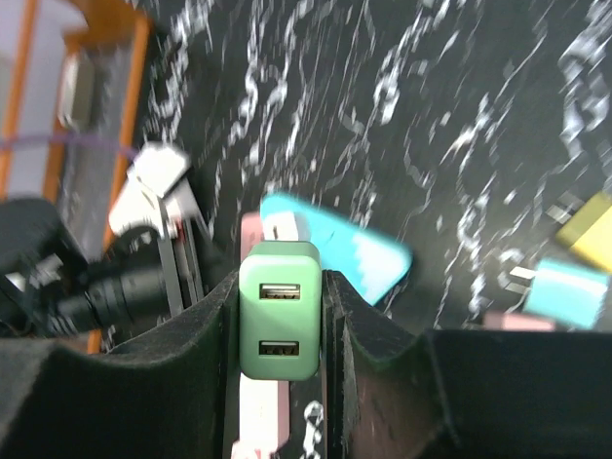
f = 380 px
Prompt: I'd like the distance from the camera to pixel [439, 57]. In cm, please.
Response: I'd say 35.6 cm.

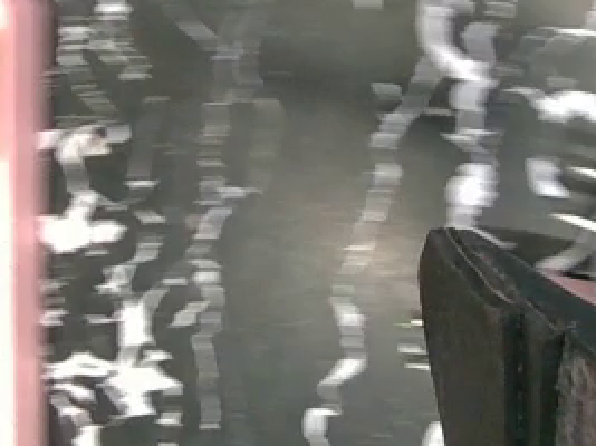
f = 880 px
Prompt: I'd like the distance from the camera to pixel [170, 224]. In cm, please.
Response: I'd say 26.4 cm.

